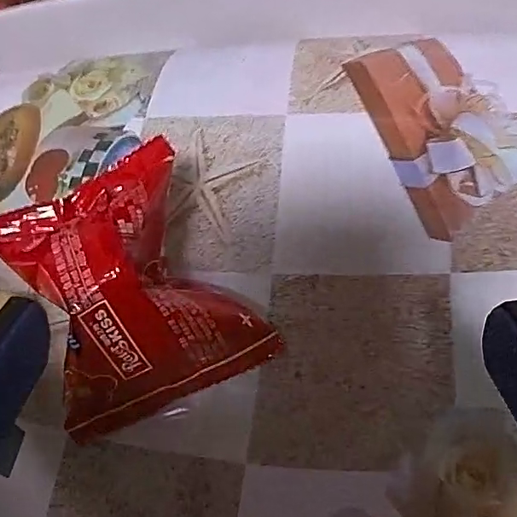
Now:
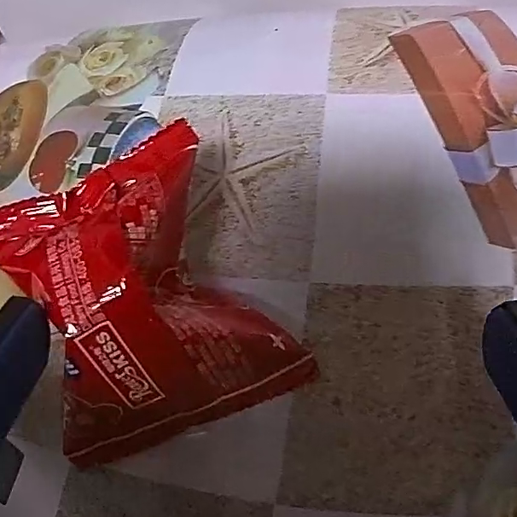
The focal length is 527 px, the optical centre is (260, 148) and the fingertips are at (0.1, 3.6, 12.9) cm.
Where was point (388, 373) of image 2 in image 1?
[343, 349]
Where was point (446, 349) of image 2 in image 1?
[392, 328]
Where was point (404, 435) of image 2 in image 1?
[358, 401]
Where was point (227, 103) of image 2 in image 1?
[200, 123]
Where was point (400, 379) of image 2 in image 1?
[353, 353]
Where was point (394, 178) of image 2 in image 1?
[345, 184]
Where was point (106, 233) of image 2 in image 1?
[100, 229]
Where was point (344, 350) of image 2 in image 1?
[303, 330]
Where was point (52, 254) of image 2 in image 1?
[55, 247]
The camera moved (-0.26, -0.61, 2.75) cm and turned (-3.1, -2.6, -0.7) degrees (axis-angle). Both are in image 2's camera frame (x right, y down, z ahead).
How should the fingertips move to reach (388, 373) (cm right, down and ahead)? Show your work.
In image 1: (343, 349)
Lens distortion: too large to triangulate
Depth: about 13.0 cm
Right of the camera: about 3.5 cm
Down from the camera: about 6.1 cm
From the fingertips = (right, down, depth) - fingertips = (3.5, 6.1, 13.0) - (0.1, 3.6, 12.9) = (3.4, 2.5, 0.1) cm
If I closed now, would that point be between the fingertips? no
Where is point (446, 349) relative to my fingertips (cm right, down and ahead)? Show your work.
In image 1: (392, 328)
Lens distortion: too large to triangulate
Depth: about 13.0 cm
Right of the camera: about 5.1 cm
Down from the camera: about 5.5 cm
From the fingertips = (right, down, depth) - fingertips = (5.1, 5.5, 13.0) - (0.1, 3.6, 12.9) = (5.0, 1.9, 0.1) cm
If I closed now, would that point be between the fingertips? maybe
